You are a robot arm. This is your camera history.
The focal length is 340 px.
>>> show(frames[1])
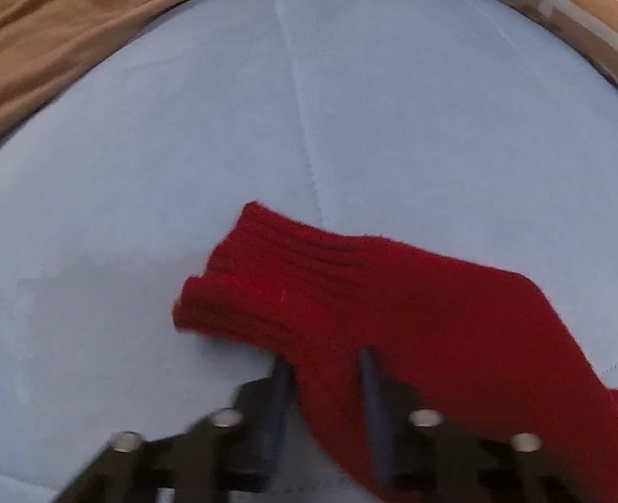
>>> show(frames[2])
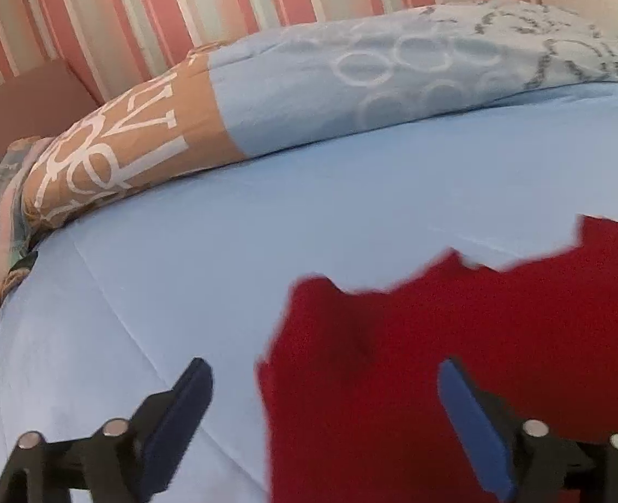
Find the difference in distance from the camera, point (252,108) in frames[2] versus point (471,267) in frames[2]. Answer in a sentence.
The difference in camera distance, point (252,108) in frames[2] minus point (471,267) in frames[2], is 0.247 metres.
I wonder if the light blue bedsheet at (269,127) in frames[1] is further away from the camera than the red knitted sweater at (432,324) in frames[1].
yes
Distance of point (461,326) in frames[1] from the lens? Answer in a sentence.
Along the camera's viewing axis, point (461,326) in frames[1] is 0.110 metres out.
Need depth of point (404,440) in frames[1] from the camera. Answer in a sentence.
The depth of point (404,440) in frames[1] is 0.069 metres.
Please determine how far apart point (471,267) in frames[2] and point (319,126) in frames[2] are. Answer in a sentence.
As the crow flies, point (471,267) in frames[2] to point (319,126) in frames[2] is 0.344 metres.
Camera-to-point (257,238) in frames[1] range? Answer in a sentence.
The z-distance from the camera to point (257,238) in frames[1] is 0.138 metres.
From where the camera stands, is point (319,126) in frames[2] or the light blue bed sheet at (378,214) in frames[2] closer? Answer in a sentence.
Checking point (319,126) in frames[2] against the light blue bed sheet at (378,214) in frames[2], the one with less depth is the light blue bed sheet at (378,214) in frames[2].
